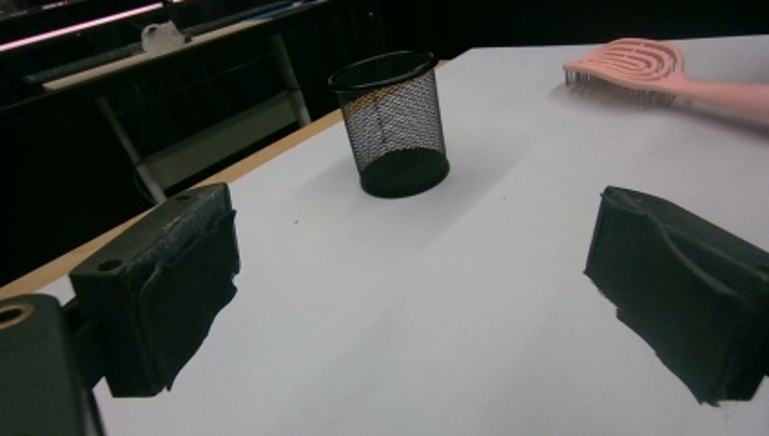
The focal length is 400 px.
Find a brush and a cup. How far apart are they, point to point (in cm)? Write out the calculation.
Brush: at (637, 68), depth ≈ 38.6 cm
Cup: at (394, 122), depth ≈ 30.0 cm
Offset across the image ≈ 25.4 cm
Depth offset = 38.6 - 30.0 = 8.6 cm
Straight-line distance = sqrt(offset across the image^2 + depth offset^2) = sqrt(25.4^2 + 8.6^2) = 26.8 cm
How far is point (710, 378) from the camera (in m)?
0.064
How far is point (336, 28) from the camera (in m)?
2.312
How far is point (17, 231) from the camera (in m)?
1.348
